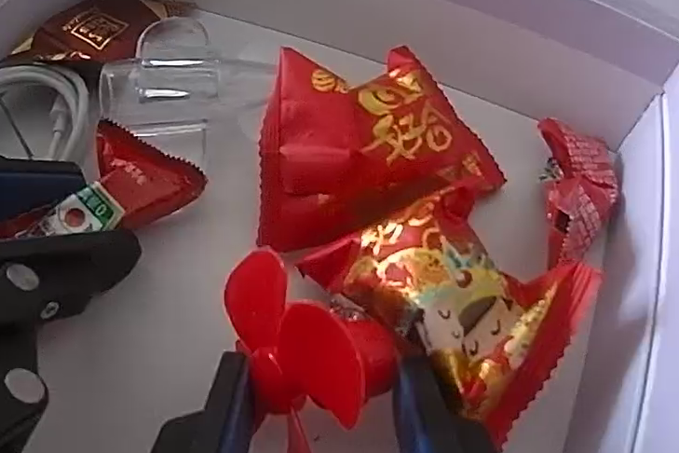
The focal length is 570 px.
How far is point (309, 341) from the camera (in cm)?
10.4
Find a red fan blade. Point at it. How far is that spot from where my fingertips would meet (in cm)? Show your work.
Where the fingertips would meet: at (324, 376), depth ≈ 12.9 cm
Red fan blade: at (259, 282), depth ≈ 12.0 cm
Forward = object depth - fingertip depth = 12.0 - 12.9 = -0.9 cm
Right of the fingertips ≈ -1.4 cm
Down from the fingertips ≈ -2.3 cm
Total distance = sqrt(forward^2 + right^2 + down^2) = sqrt((-0.9)^2 + (-1.4)^2 + (-2.3)^2) = 2.8 cm
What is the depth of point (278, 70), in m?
0.15
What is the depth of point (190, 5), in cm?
21.0
